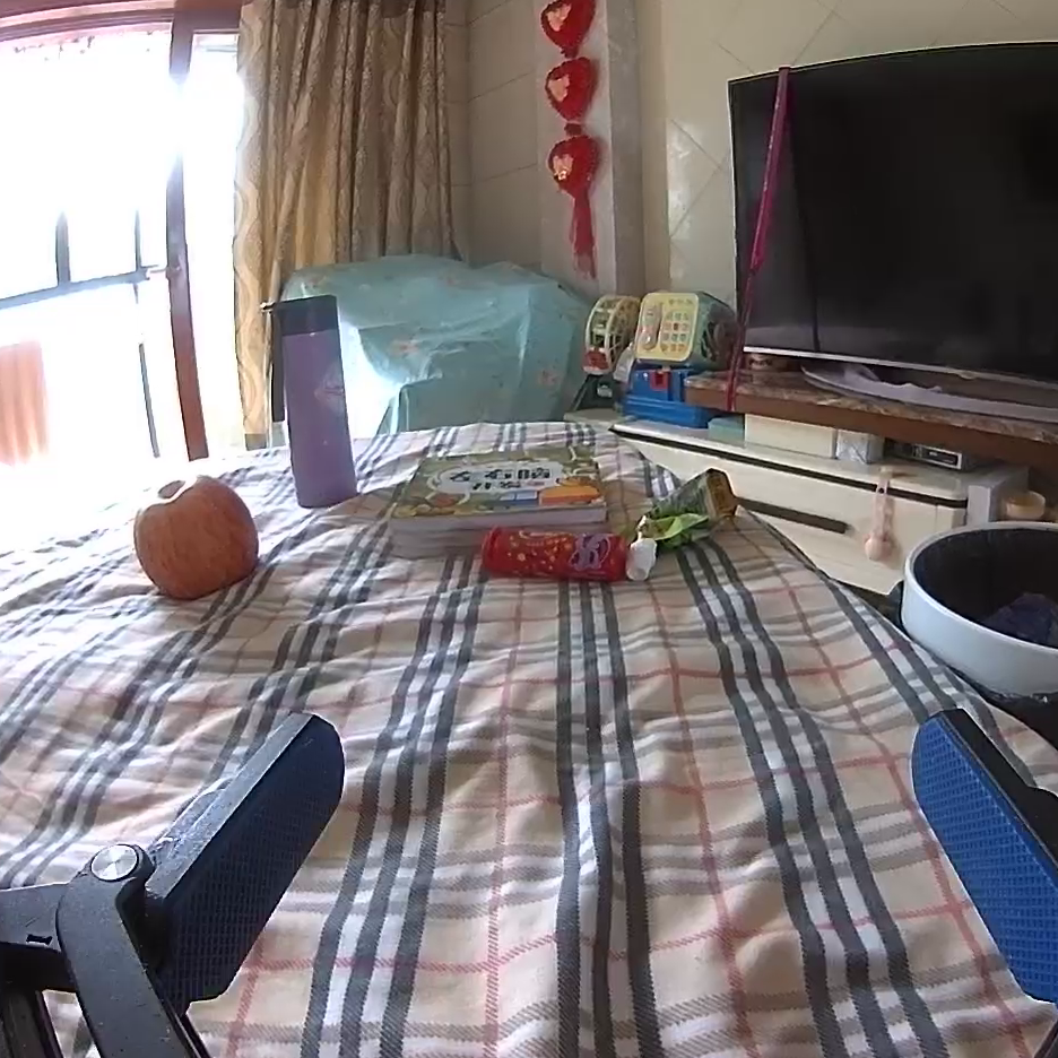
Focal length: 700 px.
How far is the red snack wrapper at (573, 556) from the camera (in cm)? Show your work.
True size ~ 9.7 cm
Opposite edges: (479, 552), (627, 559)
Size in pixels = sqrt((627 - 479)**2 + (559 - 552)**2) = 148 px
Depth = focal length * true size / size in pixels = 700 * 9.7 / 148 = 45.9 cm
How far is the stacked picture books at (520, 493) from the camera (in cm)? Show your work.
True size ~ 17.0 cm
Opposite edges: (390, 513), (600, 481)
Size in pixels = sqrt((600 - 390)**2 + (513 - 481)**2) = 212 px
Depth = focal length * true size / size in pixels = 700 * 17.0 / 212 = 56.1 cm
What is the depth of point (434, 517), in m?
0.488
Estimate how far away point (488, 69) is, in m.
2.467
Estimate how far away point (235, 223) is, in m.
2.074
